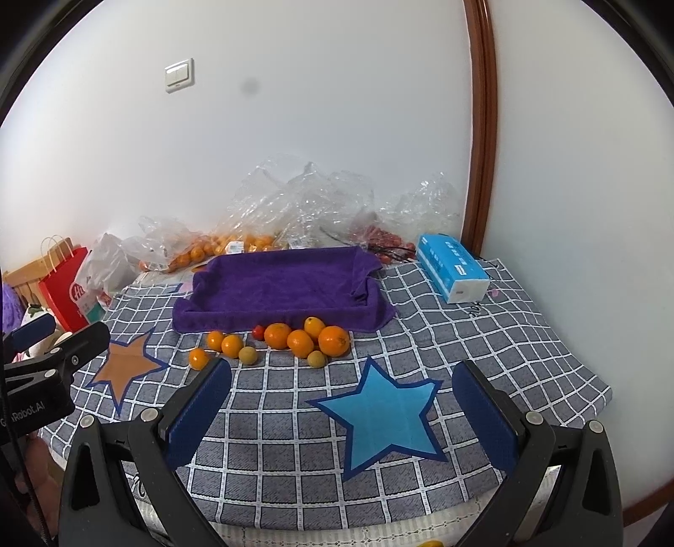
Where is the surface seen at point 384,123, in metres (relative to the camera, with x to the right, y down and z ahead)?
(0.106, -0.405, 0.548)

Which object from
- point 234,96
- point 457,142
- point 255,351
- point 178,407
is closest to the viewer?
point 178,407

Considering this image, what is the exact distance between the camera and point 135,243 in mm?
435

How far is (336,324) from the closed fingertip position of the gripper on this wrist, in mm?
267

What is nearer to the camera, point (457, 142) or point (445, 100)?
point (445, 100)

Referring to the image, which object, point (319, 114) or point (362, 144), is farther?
point (362, 144)

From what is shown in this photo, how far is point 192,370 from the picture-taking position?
330 millimetres

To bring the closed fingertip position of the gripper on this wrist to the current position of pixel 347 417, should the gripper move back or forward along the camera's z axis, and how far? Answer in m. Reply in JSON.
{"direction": "forward", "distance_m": 0.146}

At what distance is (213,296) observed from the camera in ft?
1.545

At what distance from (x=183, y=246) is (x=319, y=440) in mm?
530

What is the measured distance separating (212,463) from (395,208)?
2.098ft

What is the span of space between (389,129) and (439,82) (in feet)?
0.664

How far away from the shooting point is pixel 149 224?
0.457 meters

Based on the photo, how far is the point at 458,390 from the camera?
0.322 ft

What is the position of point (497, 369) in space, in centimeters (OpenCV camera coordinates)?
(22.4, 12.0, 31.2)

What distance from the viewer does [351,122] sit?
1.782ft

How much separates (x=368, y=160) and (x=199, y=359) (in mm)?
576

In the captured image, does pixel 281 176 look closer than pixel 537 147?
No

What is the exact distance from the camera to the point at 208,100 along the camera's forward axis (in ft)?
1.523

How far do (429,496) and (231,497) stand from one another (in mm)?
208

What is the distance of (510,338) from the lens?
34.9cm

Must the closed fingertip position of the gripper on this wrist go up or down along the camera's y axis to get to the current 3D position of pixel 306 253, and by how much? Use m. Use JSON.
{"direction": "up", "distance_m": 0.108}

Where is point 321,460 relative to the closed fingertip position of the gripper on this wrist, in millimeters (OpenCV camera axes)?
(-23, 152, 106)

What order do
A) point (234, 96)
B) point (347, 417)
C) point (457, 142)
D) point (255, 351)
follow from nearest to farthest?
point (347, 417)
point (255, 351)
point (234, 96)
point (457, 142)

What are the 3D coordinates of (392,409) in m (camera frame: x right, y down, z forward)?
(0.061, 0.147, 0.282)

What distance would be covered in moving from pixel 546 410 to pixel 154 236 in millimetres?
785

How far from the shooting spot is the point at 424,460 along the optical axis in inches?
8.94
